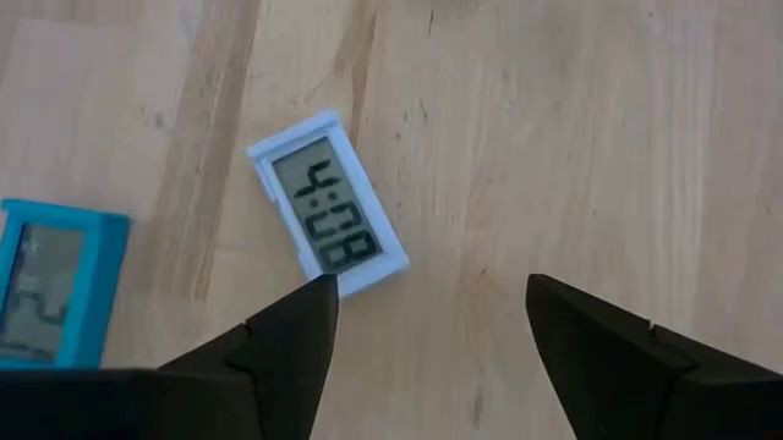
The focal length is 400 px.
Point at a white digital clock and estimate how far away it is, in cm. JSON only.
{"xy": [328, 202], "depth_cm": 13.9}
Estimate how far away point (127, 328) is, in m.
0.146
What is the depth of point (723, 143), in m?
0.158
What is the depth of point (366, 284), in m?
0.138
